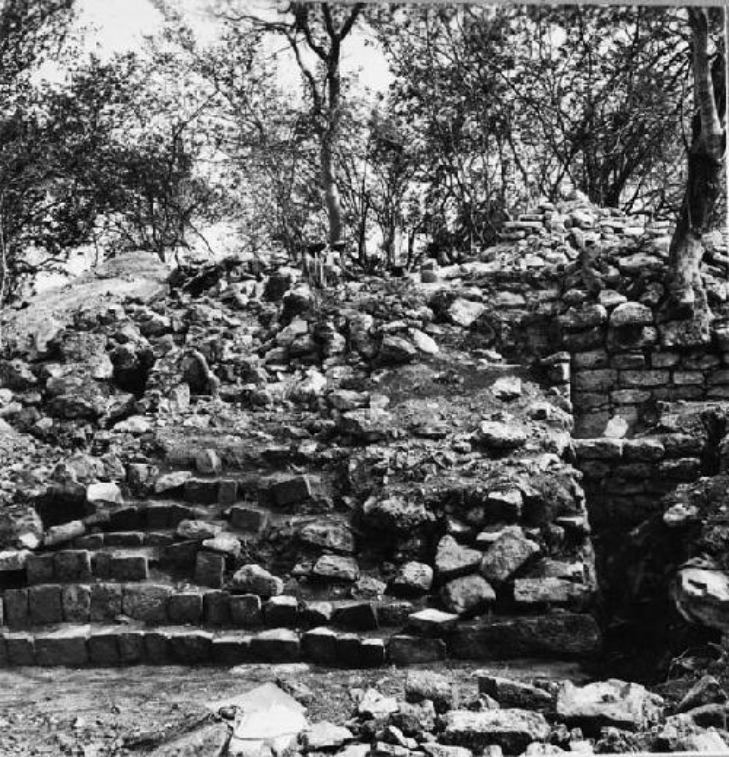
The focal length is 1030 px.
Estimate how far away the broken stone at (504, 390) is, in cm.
551.2
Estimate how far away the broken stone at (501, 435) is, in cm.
491.4
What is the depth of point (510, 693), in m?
3.493
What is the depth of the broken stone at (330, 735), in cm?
329.5
